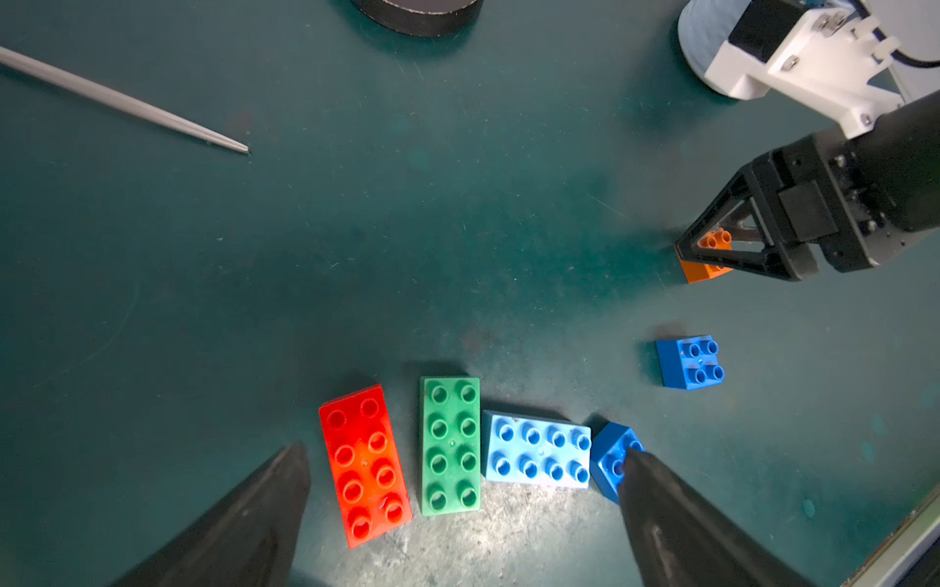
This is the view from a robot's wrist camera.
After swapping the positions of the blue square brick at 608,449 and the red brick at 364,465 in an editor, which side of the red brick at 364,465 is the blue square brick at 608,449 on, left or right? Left.
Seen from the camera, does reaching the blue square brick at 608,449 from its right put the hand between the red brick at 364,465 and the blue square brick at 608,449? No.
